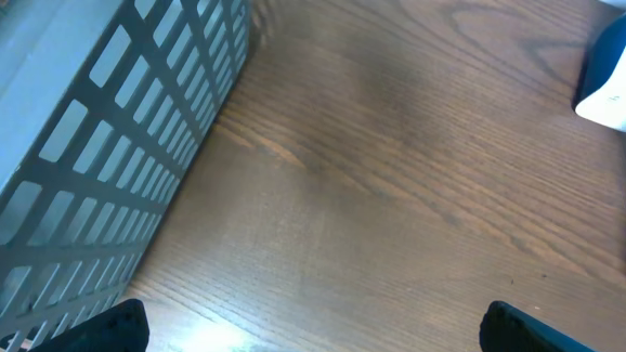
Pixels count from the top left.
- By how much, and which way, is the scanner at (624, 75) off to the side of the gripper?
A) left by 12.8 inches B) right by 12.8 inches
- B
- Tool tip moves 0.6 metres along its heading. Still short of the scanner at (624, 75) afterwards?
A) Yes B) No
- B
